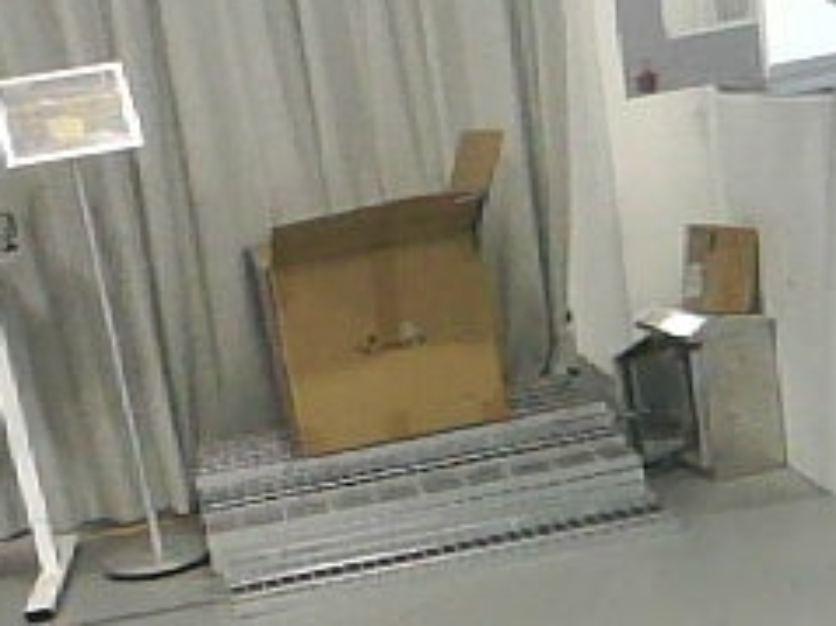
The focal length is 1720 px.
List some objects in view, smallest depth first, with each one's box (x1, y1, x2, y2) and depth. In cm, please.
1. metal grate panel: [196, 371, 658, 598], 370.2 cm
2. large cardboard box: [269, 129, 511, 455], 381.4 cm
3. silver metal box: [619, 311, 787, 479], 388.7 cm

